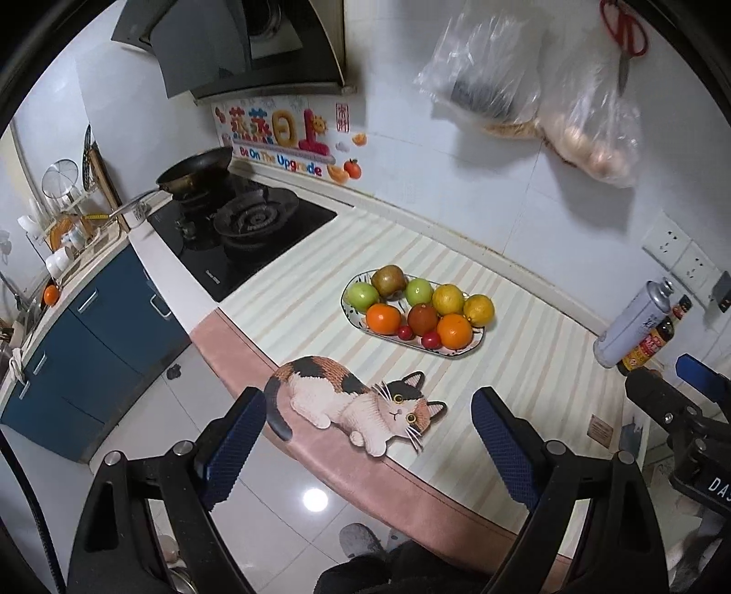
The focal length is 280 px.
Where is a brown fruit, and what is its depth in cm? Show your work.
Location: (422, 318)
Opposite edges: (409, 325), (436, 311)
Size in the image = sqrt((436 - 409)^2 + (325 - 311)^2) = 30 px
Actual size ≈ 5.4 cm
Distance from the camera = focal length * actual size / size in the image = 280 * 5.4 / 30 = 50.4 cm
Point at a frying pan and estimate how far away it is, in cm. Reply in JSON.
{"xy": [201, 170], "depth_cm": 71.8}
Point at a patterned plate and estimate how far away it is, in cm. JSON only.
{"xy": [356, 318], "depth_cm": 52.3}
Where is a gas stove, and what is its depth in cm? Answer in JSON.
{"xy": [224, 231], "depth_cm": 65.1}
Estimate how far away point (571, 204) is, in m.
0.399
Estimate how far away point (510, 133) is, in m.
0.359
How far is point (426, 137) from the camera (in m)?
0.507
